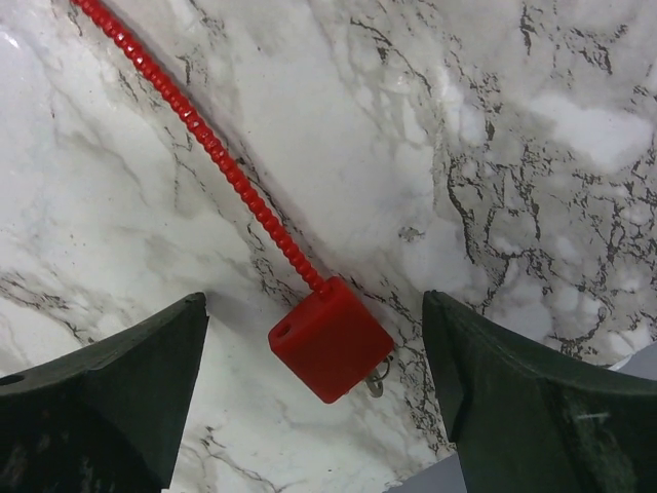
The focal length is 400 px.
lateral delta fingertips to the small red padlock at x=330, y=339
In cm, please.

0.5 cm to the right

